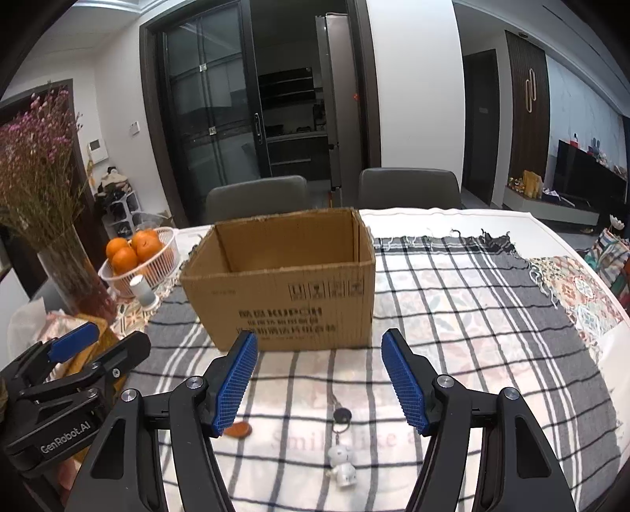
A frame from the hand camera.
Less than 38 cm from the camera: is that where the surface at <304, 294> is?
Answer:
Yes
